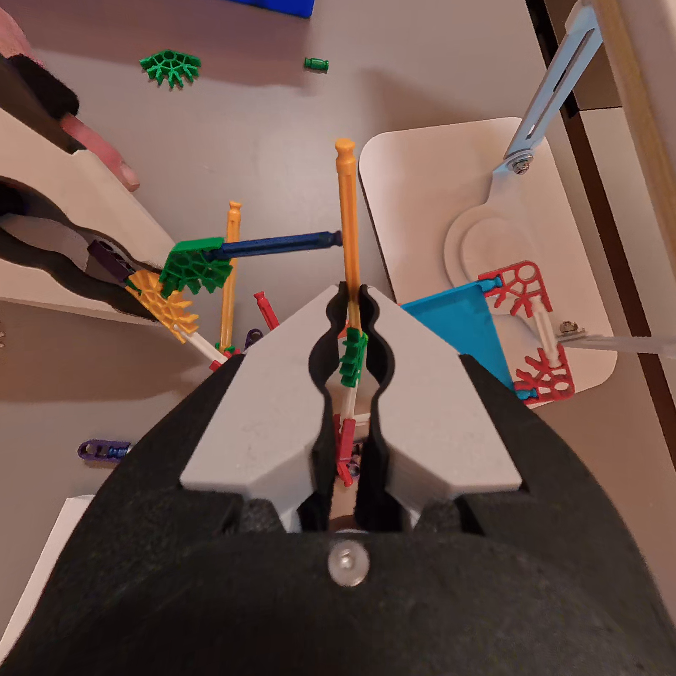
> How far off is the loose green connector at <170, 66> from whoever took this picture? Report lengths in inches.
Around 9.2 inches.
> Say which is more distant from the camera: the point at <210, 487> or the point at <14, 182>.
The point at <14, 182>.
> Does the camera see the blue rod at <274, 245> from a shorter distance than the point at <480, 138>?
Yes.
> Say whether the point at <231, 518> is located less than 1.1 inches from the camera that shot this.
No.
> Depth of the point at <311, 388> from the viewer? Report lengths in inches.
Around 3.3 inches.
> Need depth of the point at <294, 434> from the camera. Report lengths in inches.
Around 2.9 inches.
